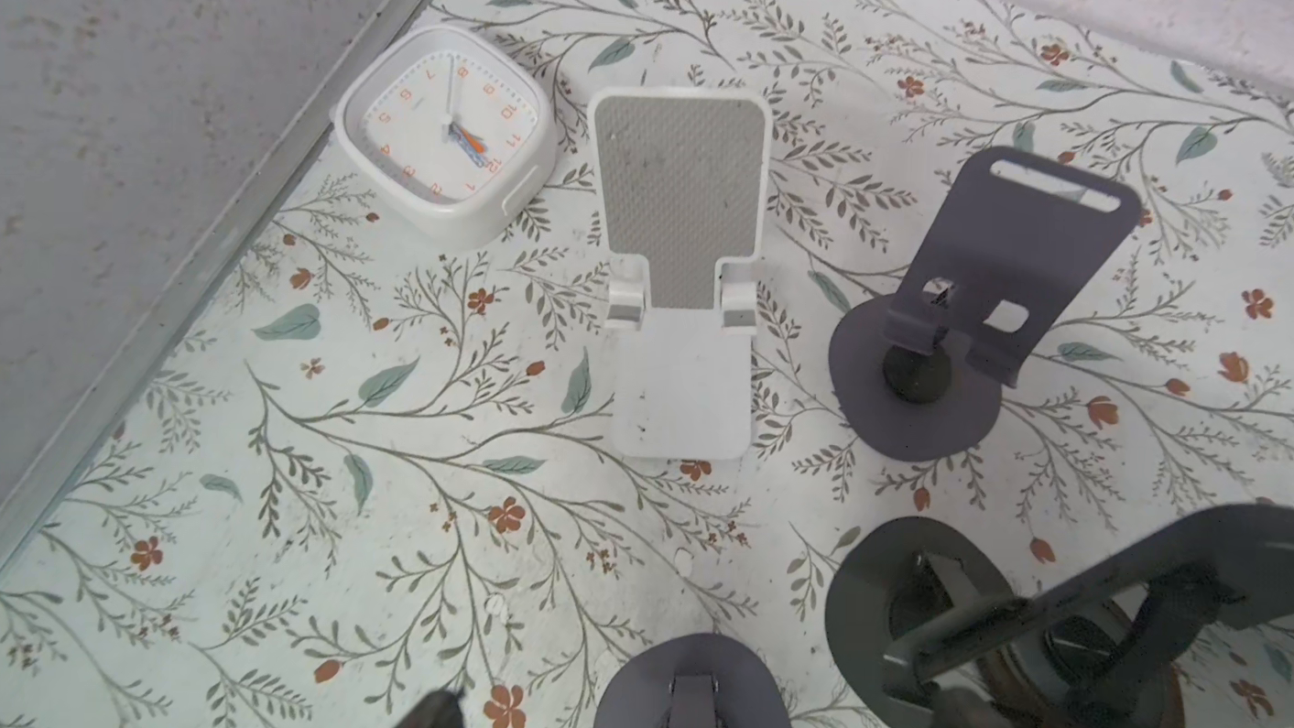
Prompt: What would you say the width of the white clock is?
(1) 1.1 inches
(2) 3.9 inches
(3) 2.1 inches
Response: (2) 3.9 inches

